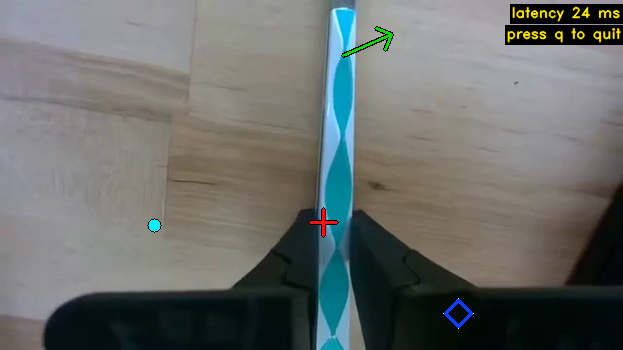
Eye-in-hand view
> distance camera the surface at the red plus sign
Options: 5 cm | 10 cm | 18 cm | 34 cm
10 cm
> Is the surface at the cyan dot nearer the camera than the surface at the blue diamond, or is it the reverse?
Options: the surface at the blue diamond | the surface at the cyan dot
the surface at the blue diamond
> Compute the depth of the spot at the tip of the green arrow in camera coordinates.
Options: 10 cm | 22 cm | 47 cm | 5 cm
10 cm
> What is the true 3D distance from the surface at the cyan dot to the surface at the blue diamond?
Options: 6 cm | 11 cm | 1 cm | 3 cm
11 cm
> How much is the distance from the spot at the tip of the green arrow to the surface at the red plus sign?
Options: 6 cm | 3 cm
6 cm
